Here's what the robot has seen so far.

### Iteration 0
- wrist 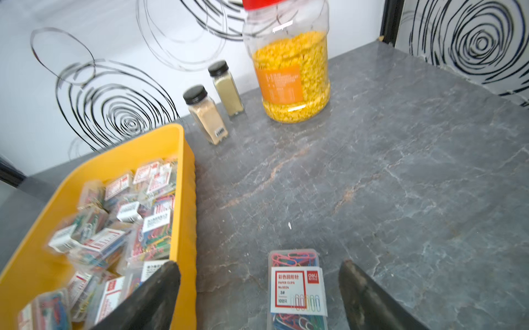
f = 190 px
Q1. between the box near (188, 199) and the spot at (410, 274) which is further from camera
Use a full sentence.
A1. Of the pair the box near (188, 199) and the spot at (410, 274), the one farther out is the box near (188, 199).


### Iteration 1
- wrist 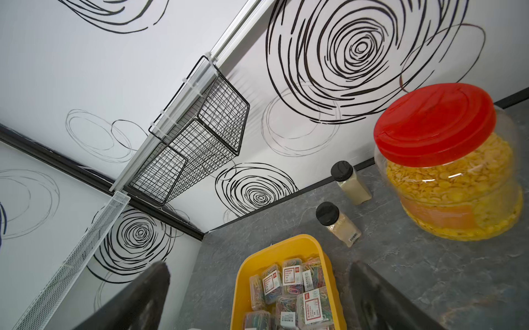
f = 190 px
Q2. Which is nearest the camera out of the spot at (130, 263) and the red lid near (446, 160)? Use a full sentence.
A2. Of the spot at (130, 263) and the red lid near (446, 160), the shallower in depth is the red lid near (446, 160).

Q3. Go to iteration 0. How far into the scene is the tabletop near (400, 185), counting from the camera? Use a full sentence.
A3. The tabletop near (400, 185) appears at a camera distance of 9.0 inches.


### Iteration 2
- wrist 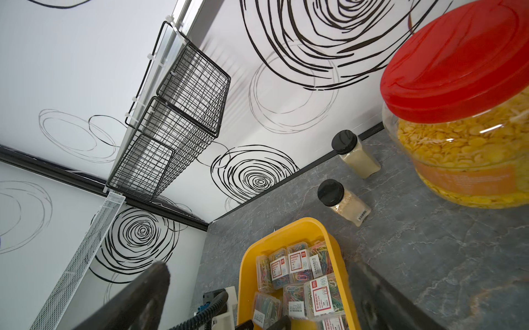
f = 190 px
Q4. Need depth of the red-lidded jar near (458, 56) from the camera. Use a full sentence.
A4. From where the picture was taken, the red-lidded jar near (458, 56) is about 6.0 inches away.

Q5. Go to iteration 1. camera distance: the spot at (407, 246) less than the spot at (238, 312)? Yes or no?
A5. Yes.

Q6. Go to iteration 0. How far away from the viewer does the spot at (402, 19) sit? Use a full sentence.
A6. The estimated depth of the spot at (402, 19) from the camera is 17.8 inches.

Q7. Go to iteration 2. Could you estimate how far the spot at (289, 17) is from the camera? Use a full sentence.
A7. By my estimate, the spot at (289, 17) is 12.1 inches from the camera.

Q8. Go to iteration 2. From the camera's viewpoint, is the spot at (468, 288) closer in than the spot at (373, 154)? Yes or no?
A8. Yes.

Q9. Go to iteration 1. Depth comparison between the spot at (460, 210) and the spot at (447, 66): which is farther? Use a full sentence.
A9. In terms of distance to the camera, between the spot at (460, 210) and the spot at (447, 66) the larger belongs to the spot at (447, 66).

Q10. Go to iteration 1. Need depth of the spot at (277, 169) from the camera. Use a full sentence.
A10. The camera is separated from the spot at (277, 169) by 23.2 inches.

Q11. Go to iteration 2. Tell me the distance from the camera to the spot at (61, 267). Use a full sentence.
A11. From where the picture was taken, the spot at (61, 267) is about 22.2 inches away.

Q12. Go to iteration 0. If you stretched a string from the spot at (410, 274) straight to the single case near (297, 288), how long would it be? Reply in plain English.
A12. Straight-line distance, the spot at (410, 274) to the single case near (297, 288): 4.2 inches.

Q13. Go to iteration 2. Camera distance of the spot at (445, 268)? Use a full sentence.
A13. The spot at (445, 268) is at a depth of 9.7 inches.

